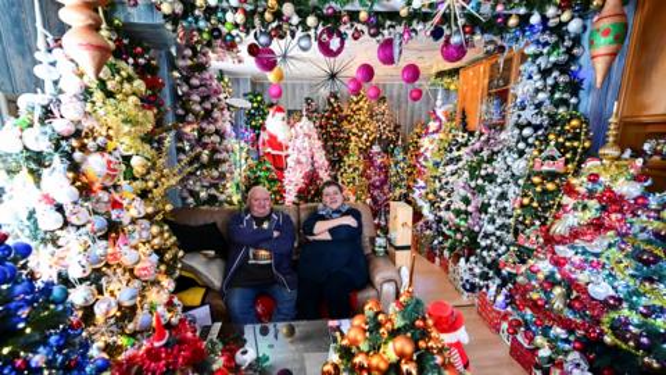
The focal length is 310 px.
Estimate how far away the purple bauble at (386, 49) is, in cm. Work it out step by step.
Edge pixels: (385, 38), (386, 65)
Real size ≈ 20.5 cm
Size in the image = √((386 − 385)² + (65 − 38)²) = 27 px
Distance from the camera = focal length × real size / size in the image = 310 × 20.5 / 27 = 235.4 cm
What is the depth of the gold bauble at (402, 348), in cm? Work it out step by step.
Edge pixels: (403, 334), (403, 358)
Real size ≈ 7.2 cm
Size in the image = 358 − 334 = 24 px
Distance from the camera = focal length × real size / size in the image = 310 × 7.2 / 24 = 93.0 cm
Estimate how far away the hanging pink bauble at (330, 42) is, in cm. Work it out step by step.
Edge pixels: (330, 26), (330, 58)
Real size ≈ 23.9 cm
Size in the image = 58 − 26 = 32 px
Distance from the camera = focal length × real size / size in the image = 310 × 23.9 / 32 = 231.5 cm
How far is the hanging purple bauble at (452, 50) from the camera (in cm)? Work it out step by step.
Edge pixels: (440, 50), (467, 50)
Real size ≈ 20.6 cm
Size in the image = 467 − 440 = 27 px
Distance from the camera = focal length × real size / size in the image = 310 × 20.6 / 27 = 236.5 cm
